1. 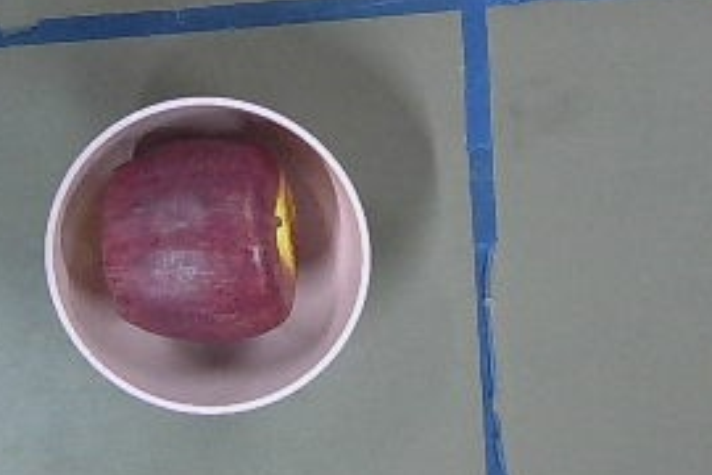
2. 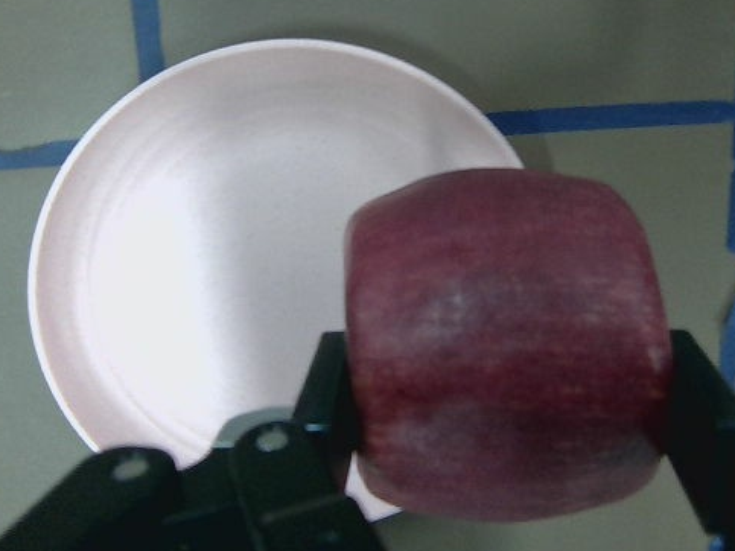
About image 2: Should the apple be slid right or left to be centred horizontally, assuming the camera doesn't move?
left
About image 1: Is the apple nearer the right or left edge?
left
